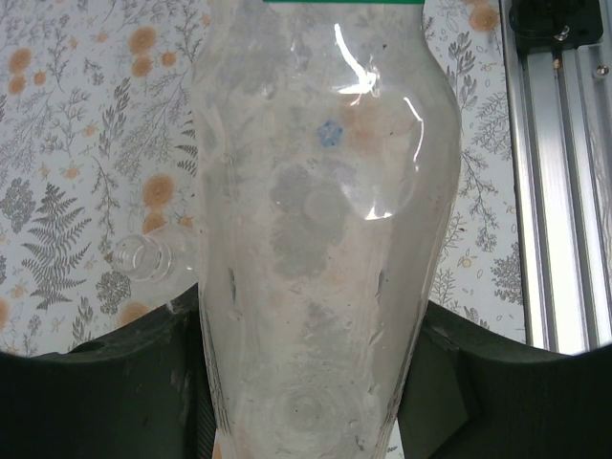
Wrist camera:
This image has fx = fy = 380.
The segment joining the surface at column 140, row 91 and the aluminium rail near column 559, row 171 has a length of 47 centimeters.
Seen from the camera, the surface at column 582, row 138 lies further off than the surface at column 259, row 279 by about 26 centimeters.
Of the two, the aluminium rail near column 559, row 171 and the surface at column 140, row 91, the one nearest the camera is the aluminium rail near column 559, row 171.
